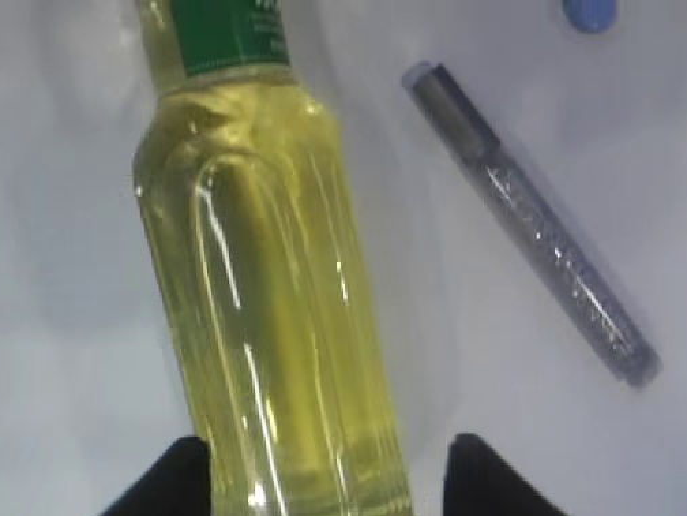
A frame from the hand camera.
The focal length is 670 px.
Q1. If I exchange the positions of the bottle near x=243, y=194 and the silver glitter glue stick near x=495, y=174, which way does the silver glitter glue stick near x=495, y=174 travel in this photo, right or left?
A1. left

Q2. If this photo were flipped horizontally, left to right, would the bottle near x=243, y=194 be on the right or left side of the silver glitter glue stick near x=495, y=174?
A2. right

